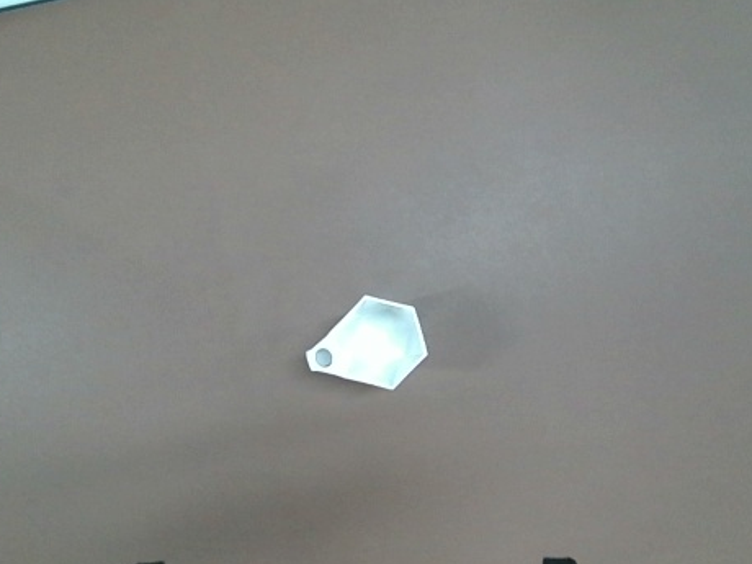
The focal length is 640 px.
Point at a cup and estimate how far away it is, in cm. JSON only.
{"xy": [370, 344], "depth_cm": 63.0}
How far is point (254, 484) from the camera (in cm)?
67.3
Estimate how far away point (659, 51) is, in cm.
62.9
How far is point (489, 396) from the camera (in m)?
0.662
